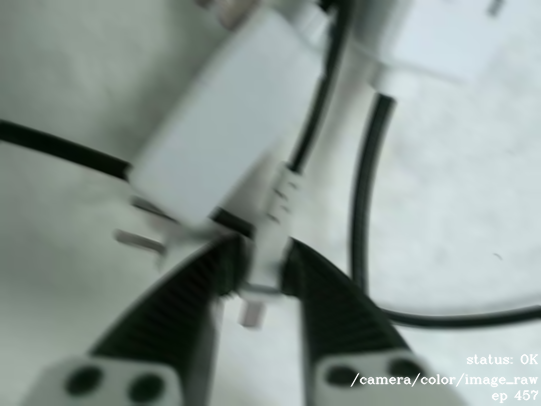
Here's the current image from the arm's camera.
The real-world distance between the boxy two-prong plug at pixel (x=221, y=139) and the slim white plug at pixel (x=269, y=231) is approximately 1.5 inches.
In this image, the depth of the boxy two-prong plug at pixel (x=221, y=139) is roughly 3.3 inches.
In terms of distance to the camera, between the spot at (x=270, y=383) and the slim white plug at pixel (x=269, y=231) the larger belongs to the spot at (x=270, y=383).
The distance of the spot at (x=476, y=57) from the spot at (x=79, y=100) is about 4.2 inches.
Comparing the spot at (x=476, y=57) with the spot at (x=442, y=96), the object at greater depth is the spot at (x=442, y=96).
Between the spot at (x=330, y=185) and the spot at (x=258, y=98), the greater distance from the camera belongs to the spot at (x=330, y=185).
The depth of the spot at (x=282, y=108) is 3.3 inches.
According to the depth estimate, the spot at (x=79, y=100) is 4.6 inches from the camera.
